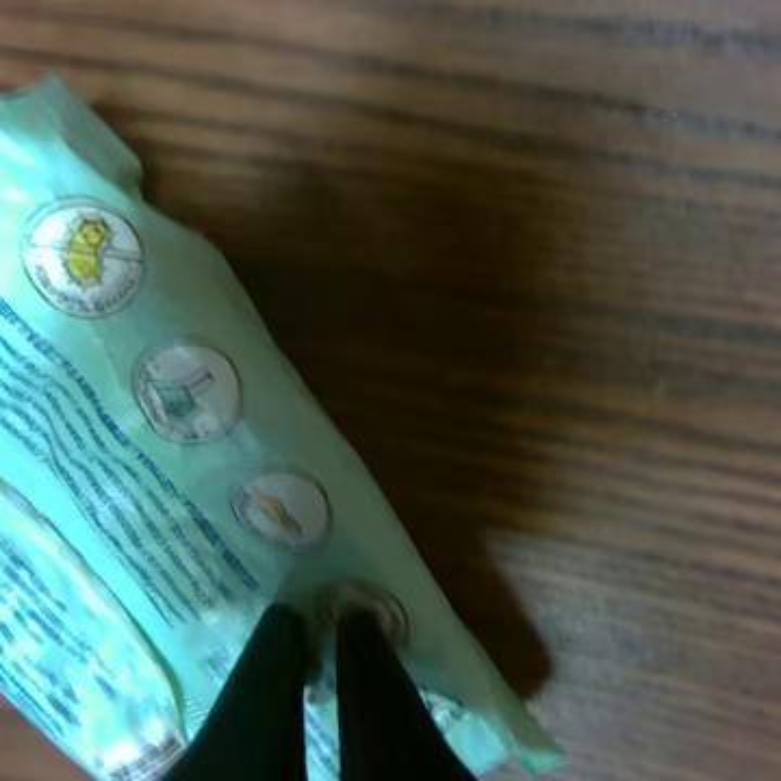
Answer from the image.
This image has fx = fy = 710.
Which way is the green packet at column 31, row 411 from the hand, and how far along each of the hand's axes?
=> Left by 0.04m, up by 0.03m, forward by 0.00m.
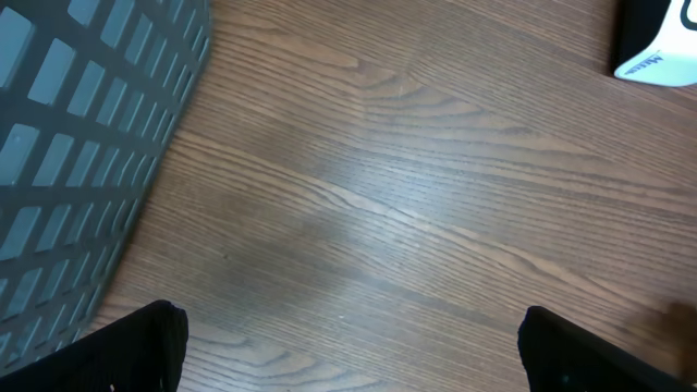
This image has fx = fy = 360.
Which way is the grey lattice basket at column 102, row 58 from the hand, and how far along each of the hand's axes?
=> Left by 0.12m, up by 0.06m, forward by 0.11m.
